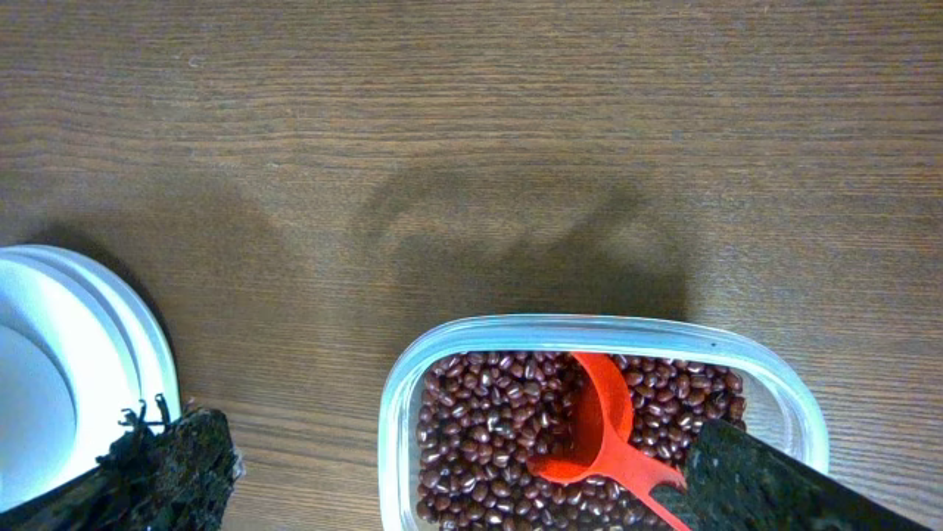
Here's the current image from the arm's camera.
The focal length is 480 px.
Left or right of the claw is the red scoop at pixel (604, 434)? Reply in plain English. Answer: The side of the gripper that the red scoop at pixel (604, 434) is on is the right.
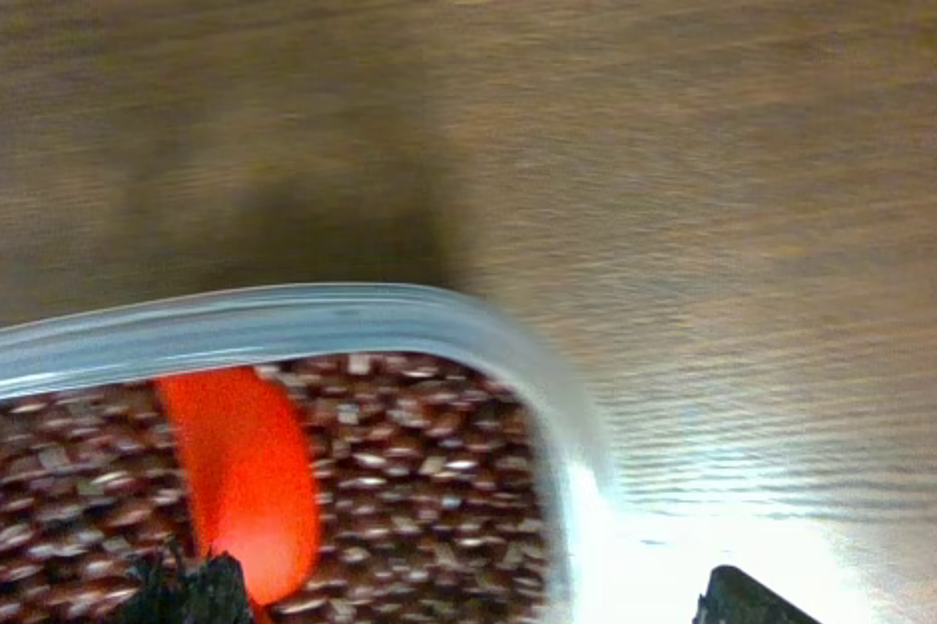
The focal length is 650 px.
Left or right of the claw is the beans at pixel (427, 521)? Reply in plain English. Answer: The side of the gripper that the beans at pixel (427, 521) is on is the left.
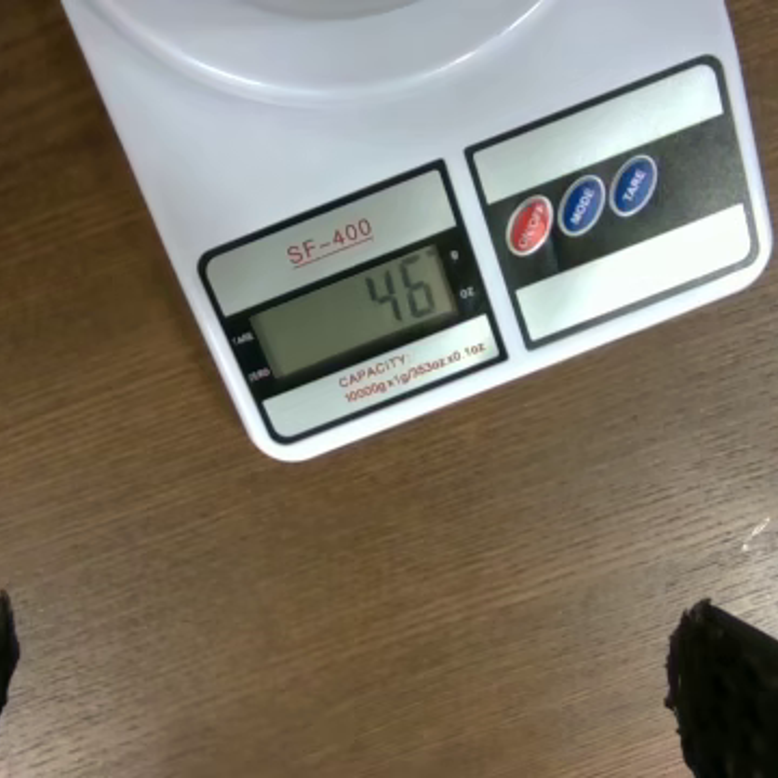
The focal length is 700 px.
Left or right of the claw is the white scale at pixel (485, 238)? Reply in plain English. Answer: The side of the gripper that the white scale at pixel (485, 238) is on is the right.
